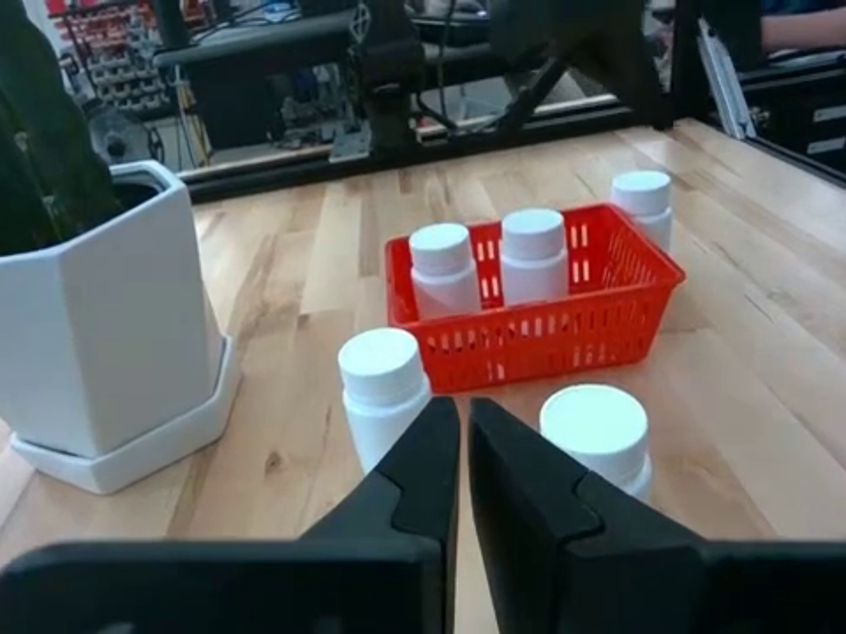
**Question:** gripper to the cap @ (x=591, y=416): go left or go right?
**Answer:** right

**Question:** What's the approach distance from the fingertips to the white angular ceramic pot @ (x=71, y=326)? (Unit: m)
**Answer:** ~0.153 m

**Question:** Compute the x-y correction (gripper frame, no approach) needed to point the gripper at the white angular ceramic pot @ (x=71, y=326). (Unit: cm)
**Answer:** left 17.0 cm, then down 3.7 cm

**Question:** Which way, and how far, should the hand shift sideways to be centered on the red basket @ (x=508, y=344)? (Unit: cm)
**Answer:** right 4.3 cm

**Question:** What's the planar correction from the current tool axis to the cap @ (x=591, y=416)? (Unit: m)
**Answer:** right 0.055 m, then down 0.047 m

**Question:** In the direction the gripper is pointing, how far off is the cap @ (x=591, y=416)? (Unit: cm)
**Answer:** ~8.6 cm

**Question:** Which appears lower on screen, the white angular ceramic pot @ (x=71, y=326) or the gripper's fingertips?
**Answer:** the gripper's fingertips

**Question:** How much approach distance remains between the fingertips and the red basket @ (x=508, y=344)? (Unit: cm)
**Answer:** ~19.8 cm

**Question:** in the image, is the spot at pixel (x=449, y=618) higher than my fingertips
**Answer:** no

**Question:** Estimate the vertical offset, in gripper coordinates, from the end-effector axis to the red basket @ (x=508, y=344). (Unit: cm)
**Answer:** down 6.4 cm

